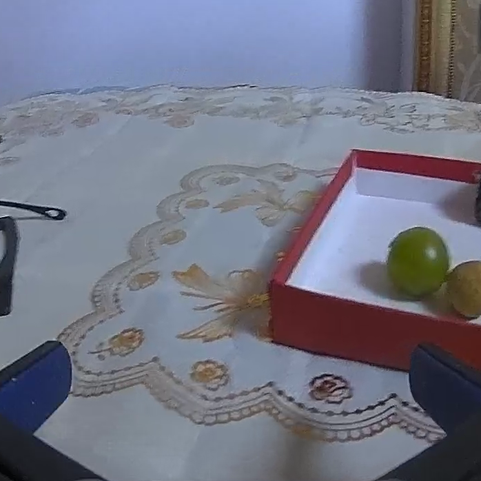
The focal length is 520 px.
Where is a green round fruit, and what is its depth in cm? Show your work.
Pixel: (417, 262)
Opposite edges: (414, 300), (422, 226)
Span in the image = sqrt((422 - 414)^2 + (300 - 226)^2) = 74 px
Real span: about 3.8 cm
Distance = focal length * real span / span in the image = 520 * 3.8 / 74 = 26.7 cm
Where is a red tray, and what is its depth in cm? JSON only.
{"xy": [393, 333], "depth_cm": 20.5}
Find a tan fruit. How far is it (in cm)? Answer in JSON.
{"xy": [474, 289], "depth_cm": 23.0}
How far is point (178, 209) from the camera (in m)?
0.370
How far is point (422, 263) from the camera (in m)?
0.247
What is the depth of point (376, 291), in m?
0.269
